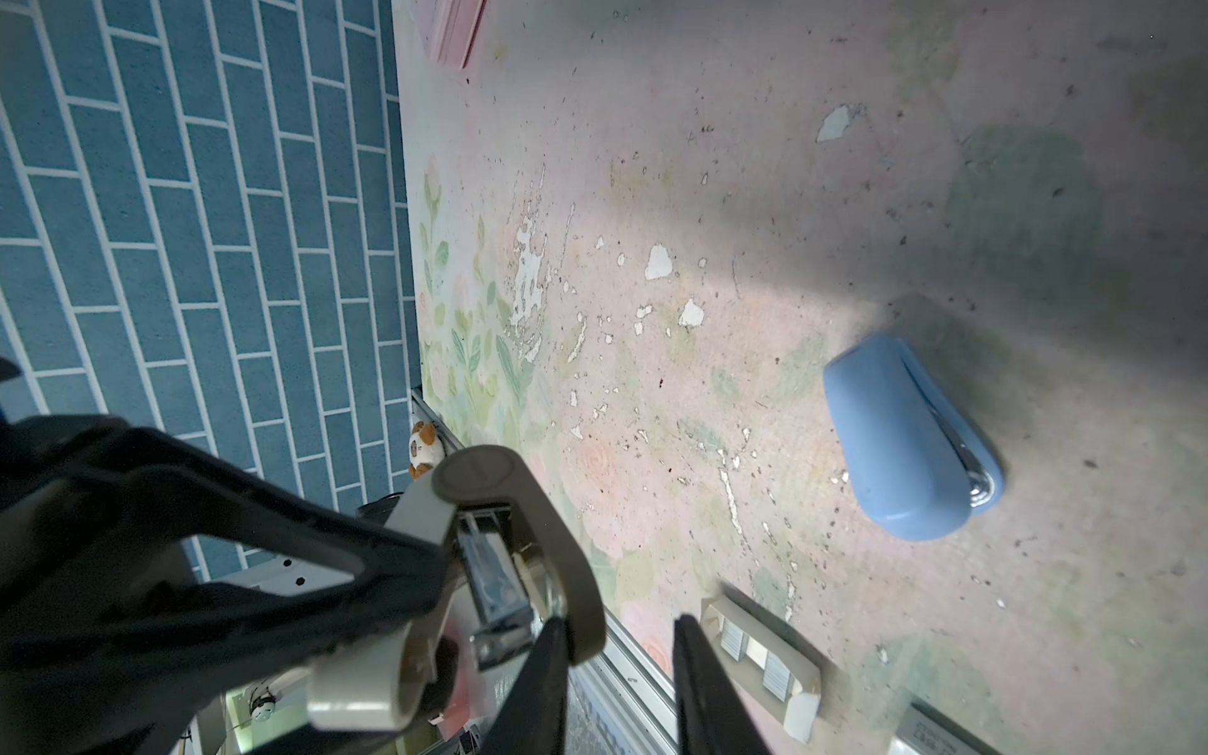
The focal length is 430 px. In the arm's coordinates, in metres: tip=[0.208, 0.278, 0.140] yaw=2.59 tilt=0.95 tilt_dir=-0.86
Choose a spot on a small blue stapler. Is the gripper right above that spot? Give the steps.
Small blue stapler: at (908, 438)
Where the gripper would land: (609, 638)
Gap right in the image ~ 0.025 m
Gap up in the image ~ 0.032 m
Image right, in the arm's axes = (cos(yaw), sin(yaw)) = (cos(2.59), sin(2.59)) = (-0.852, 0.524)
Image up, in the arm's axes = (-sin(yaw), cos(yaw)) = (-0.524, -0.852)
Move = gap right * image right + gap up * image up = 0.025 * (-0.852, 0.524) + 0.032 * (-0.524, -0.852) = (-0.038, -0.014) m
New position = tip + move = (0.208, 0.278) + (-0.038, -0.014) = (0.170, 0.264) m
Distance to move = sqrt((-0.038)**2 + (-0.014)**2) = 0.040 m
Lined up (within 0.02 m)? 0.040 >= 0.02, so no
